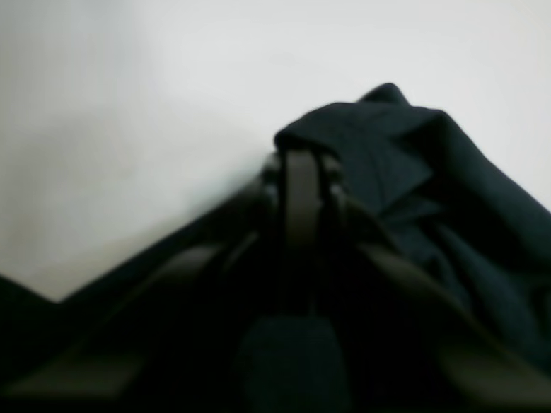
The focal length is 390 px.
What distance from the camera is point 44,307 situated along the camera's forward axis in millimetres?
130

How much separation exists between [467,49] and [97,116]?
0.656 ft

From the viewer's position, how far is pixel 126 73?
169 mm

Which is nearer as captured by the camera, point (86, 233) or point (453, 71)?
point (86, 233)

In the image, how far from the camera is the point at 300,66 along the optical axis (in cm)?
18.9

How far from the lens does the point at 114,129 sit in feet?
0.524

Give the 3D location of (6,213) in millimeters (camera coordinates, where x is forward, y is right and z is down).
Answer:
(141, -96, 3)

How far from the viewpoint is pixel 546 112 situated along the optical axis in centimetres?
21.2

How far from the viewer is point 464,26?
22.3cm

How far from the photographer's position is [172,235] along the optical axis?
14.9 centimetres

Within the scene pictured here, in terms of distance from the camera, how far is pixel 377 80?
196mm

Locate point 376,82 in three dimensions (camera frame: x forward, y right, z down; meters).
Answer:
(0.195, 0.052, -0.064)

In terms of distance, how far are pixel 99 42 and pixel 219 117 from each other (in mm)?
63

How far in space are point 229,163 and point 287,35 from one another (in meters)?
0.080

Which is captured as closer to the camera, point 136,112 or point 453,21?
point 136,112

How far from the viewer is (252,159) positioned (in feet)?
0.546

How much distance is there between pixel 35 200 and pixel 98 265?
0.034 m

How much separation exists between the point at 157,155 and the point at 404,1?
0.170 m

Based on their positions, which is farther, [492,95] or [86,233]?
[492,95]

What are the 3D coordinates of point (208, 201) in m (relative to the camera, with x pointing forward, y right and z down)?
(0.157, -0.027, -0.002)

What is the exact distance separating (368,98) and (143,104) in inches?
4.16
